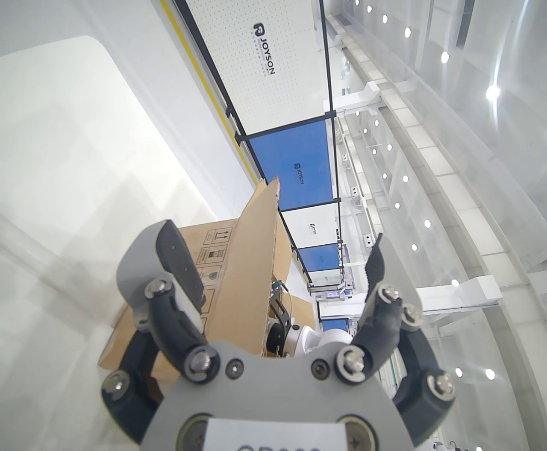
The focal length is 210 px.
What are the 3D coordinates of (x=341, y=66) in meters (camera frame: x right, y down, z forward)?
(2.132, -5.501, 6.846)

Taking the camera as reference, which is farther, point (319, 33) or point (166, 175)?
point (319, 33)

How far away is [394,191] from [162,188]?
7.760 m

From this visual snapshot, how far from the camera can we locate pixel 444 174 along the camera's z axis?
17.085ft

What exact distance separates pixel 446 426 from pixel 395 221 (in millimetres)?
5745

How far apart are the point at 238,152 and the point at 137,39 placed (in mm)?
1362

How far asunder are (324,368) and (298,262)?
502.5 cm

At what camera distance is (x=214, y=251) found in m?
0.324

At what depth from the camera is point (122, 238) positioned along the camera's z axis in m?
0.313

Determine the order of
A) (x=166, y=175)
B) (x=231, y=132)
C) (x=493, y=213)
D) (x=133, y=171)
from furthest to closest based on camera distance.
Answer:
1. (x=493, y=213)
2. (x=231, y=132)
3. (x=166, y=175)
4. (x=133, y=171)

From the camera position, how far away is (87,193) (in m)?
0.272

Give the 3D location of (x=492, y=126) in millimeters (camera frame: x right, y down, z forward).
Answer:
(4467, -2074, 3870)

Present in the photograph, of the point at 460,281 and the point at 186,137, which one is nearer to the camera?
the point at 186,137

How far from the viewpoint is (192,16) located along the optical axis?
1.558 m

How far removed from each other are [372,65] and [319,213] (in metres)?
6.829

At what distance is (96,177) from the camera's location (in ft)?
0.939

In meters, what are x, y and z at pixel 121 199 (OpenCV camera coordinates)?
(-0.255, -0.043, 0.320)

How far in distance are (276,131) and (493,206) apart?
538.2cm

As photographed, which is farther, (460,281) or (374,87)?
(374,87)

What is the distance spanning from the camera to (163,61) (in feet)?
4.406

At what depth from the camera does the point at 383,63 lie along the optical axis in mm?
6684

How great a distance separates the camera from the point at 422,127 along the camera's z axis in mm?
5792

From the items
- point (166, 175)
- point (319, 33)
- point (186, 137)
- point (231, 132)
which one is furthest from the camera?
point (231, 132)
